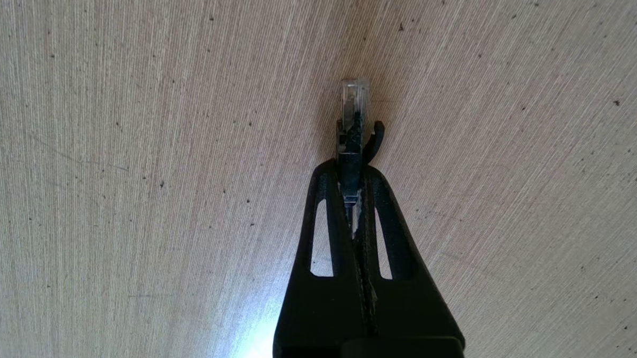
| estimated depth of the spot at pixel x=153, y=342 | 18 centimeters. |
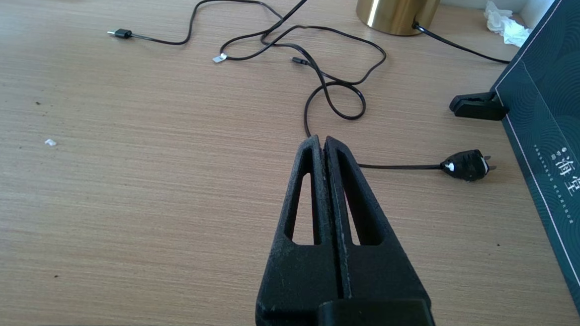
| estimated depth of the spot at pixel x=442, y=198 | 31 centimeters. |
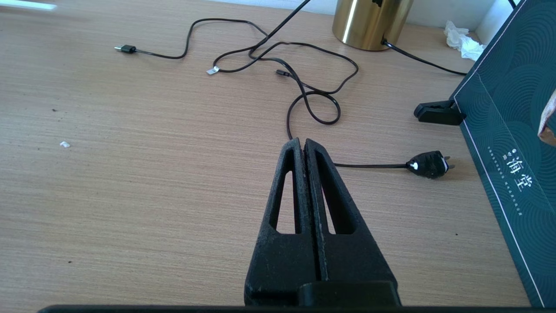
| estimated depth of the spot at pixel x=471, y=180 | 33 centimeters. |
